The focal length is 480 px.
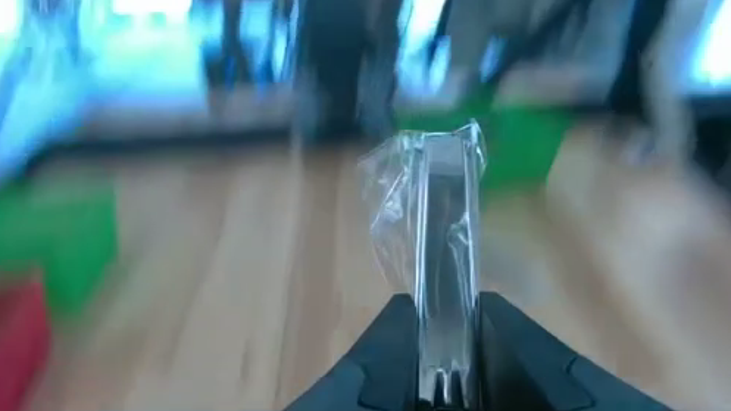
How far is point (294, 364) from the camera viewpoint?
32.3 cm

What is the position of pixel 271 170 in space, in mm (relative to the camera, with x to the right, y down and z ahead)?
(-106, -40, 556)

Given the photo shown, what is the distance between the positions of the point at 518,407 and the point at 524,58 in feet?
1.81

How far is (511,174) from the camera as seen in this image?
0.47 m

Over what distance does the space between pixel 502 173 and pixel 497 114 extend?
3.65 inches

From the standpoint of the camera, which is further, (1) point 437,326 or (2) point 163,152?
(2) point 163,152

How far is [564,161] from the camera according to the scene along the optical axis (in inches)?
20.29

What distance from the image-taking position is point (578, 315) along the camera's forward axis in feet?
1.09

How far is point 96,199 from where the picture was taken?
1.407 ft

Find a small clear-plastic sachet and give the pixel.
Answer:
(434,233)

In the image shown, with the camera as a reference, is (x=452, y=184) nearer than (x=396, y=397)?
No

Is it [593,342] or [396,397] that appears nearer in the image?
[396,397]

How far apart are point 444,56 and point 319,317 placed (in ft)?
1.22

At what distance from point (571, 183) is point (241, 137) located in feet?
1.28

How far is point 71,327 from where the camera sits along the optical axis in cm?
37.4

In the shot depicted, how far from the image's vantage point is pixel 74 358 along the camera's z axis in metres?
0.35

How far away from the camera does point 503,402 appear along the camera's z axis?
75 mm

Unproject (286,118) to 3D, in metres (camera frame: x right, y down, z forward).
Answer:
(-0.101, -0.112, 0.632)
